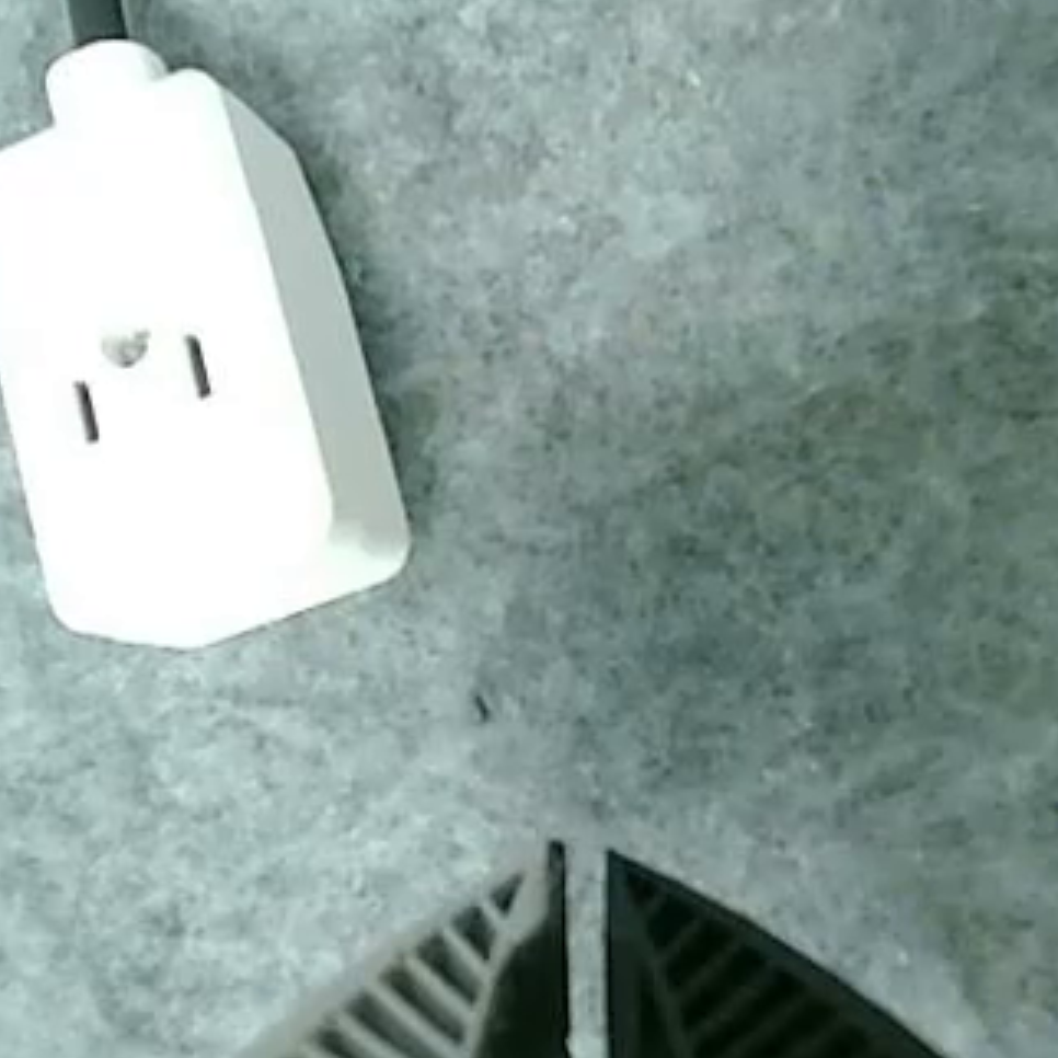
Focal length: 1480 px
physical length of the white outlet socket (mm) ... 58
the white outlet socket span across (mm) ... 32
